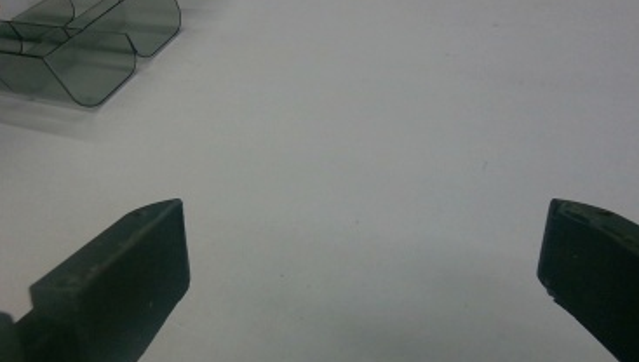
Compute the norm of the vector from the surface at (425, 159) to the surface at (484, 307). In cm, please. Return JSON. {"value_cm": 8.0}
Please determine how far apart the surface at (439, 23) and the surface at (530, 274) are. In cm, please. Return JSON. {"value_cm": 20.6}
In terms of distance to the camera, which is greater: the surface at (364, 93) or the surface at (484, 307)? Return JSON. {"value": "surface at (364, 93)"}
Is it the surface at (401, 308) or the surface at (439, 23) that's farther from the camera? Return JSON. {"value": "surface at (439, 23)"}
